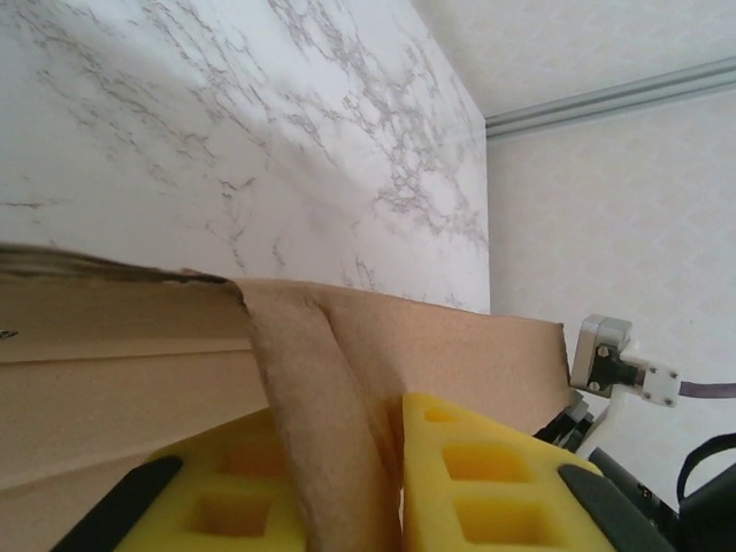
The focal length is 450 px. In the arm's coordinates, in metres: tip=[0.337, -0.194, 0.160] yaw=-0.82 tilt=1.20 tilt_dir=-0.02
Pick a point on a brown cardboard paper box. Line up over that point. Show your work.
Brown cardboard paper box: at (336, 353)
Spot straight below the gripper: (48, 391)
Offset right in the image: about -0.021 m (measured in the arm's xy plane; from this camera angle, the point appears right of the landing spot)
Offset up in the image: about 0.013 m
Image right, in the arm's axes = (cos(yaw), sin(yaw)) = (cos(-0.82), sin(-0.82)) = (0.682, -0.731)
Image up, in the arm's axes = (-sin(yaw), cos(yaw)) = (0.731, 0.682)
Move = offset right * image right + offset up * image up = -0.021 * (0.682, -0.731) + 0.013 * (0.731, 0.682) = (-0.005, 0.024) m
Goal = tip + move = (0.337, -0.194) + (-0.005, 0.024) = (0.332, -0.170) m
Length of the move = sqrt((-0.005)^2 + 0.024^2) = 0.025 m
Lined up before moving (within 0.02 m)? 0.025 >= 0.02, so no
